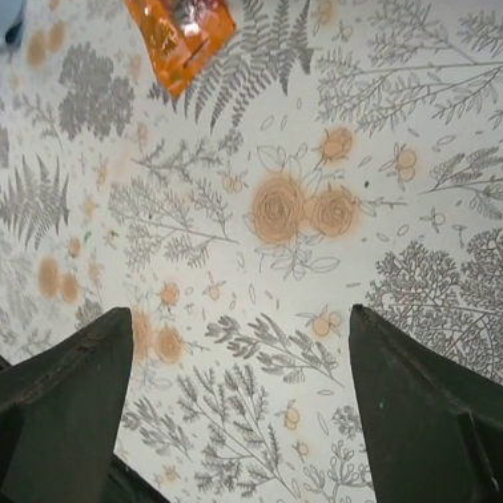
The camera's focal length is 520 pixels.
From the orange snack pack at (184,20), is the gripper toward the right or left edge of the image?
Right
If the gripper travels 70 cm the way it's pointing, do its fingertips pass the point level with the orange snack pack? True or false?
True
